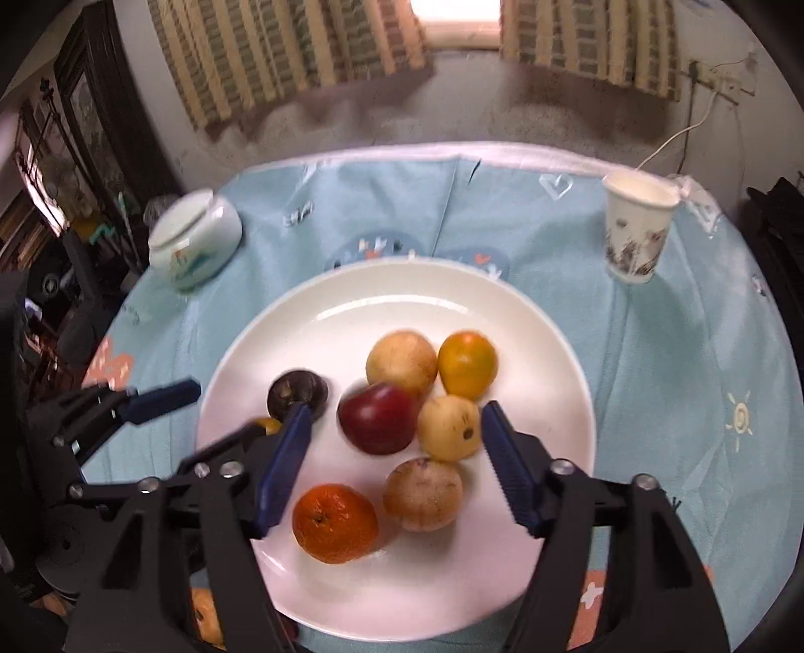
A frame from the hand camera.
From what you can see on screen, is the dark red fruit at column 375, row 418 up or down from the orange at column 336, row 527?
up
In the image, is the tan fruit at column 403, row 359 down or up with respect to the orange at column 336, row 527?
up
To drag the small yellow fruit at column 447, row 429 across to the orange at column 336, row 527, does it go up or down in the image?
down
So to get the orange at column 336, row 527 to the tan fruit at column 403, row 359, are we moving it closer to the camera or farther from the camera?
farther
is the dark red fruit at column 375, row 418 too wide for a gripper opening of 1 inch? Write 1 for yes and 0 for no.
1
